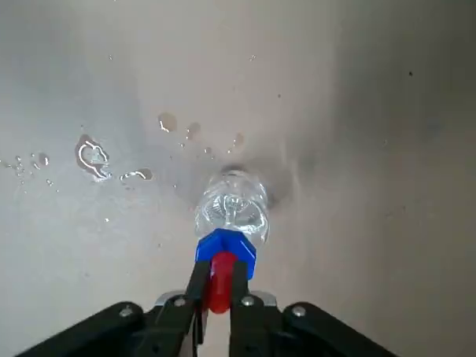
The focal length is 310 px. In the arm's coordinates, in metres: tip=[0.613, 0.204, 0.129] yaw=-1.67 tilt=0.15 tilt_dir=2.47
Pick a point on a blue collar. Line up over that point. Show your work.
Blue collar: pixel (224, 249)
Where the gripper would land: (222, 276)
Gap right in the picture ≈ -0.002 m
Gap up in the picture ≈ 0.006 m
Picture right, in the arm's axes = (cos(yaw), sin(yaw)) = (cos(-1.67), sin(-1.67)) = (-0.099, -0.995)
Picture up, in the arm's axes = (-sin(yaw), cos(yaw)) = (0.995, -0.099)
Move = gap right · picture right + gap up · picture up = -0.002 · (-0.099, -0.995) + 0.006 · (0.995, -0.099) = (0.006, 0.001) m
Target = tip + move = (0.613, 0.204) + (0.006, 0.001) = (0.619, 0.205) m
Distance to move = √(0.006² + 0.001²) = 0.006 m
Lined up before moving (within 0.02 m)? 0.006 < 0.02, so yes
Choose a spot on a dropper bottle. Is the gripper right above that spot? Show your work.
Dropper bottle: pixel (232, 207)
Where the gripper would land: (222, 276)
Gap right in the picture ≈ -0.002 m
Gap up in the picture ≈ 0.012 m
Picture right, in the arm's axes = (cos(yaw), sin(yaw)) = (cos(-1.67), sin(-1.67)) = (-0.099, -0.995)
Picture up, in the arm's axes = (-sin(yaw), cos(yaw)) = (0.995, -0.099)
Move = gap right · picture right + gap up · picture up = -0.002 · (-0.099, -0.995) + 0.012 · (0.995, -0.099) = (0.012, 0.001) m
Target = tip + move = (0.613, 0.204) + (0.012, 0.001) = (0.625, 0.205) m
Distance to move = √(0.012² + 0.001²) = 0.012 m
Lined up (within 0.02 m)? 0.012 < 0.02, so yes
